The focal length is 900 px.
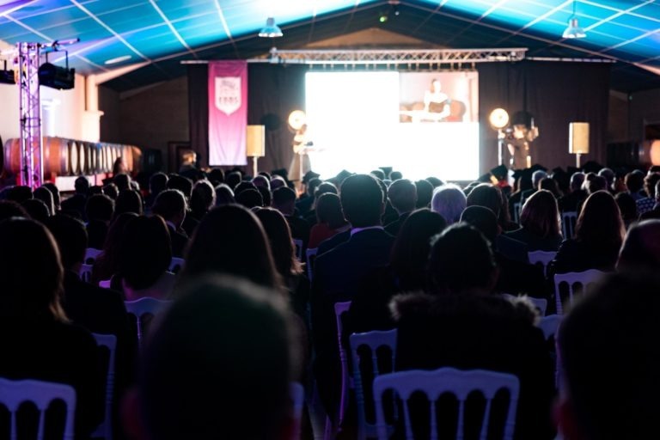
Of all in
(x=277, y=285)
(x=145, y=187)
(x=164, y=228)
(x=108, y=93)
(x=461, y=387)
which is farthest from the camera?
(x=108, y=93)

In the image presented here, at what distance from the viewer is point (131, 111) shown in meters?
22.7

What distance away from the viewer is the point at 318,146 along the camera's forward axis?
18.0 meters

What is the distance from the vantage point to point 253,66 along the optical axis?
62.3ft

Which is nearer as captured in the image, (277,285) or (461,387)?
(461,387)

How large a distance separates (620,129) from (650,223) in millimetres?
21276

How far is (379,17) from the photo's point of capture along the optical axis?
755 inches

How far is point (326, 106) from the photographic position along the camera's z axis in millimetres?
17984

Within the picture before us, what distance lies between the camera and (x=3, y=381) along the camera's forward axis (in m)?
1.99

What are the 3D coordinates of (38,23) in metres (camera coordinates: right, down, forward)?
(-4.06, -2.73, 12.58)

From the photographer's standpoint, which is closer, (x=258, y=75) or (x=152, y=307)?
(x=152, y=307)

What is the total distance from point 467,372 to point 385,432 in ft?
1.08

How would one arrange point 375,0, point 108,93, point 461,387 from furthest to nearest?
point 108,93
point 375,0
point 461,387

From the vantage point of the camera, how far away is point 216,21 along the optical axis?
1606 centimetres

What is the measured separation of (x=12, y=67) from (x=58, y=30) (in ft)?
3.39

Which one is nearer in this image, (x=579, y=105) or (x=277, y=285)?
(x=277, y=285)

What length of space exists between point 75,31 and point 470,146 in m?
8.22

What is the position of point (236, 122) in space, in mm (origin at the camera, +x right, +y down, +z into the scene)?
(-1950, -2040, 18922)

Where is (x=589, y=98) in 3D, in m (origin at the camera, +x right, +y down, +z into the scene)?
(5.54, -2.59, 19.30)

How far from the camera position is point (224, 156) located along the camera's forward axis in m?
19.0

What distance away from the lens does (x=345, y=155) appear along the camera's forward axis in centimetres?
1772

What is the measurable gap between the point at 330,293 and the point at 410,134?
1380cm

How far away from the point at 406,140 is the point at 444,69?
202 cm
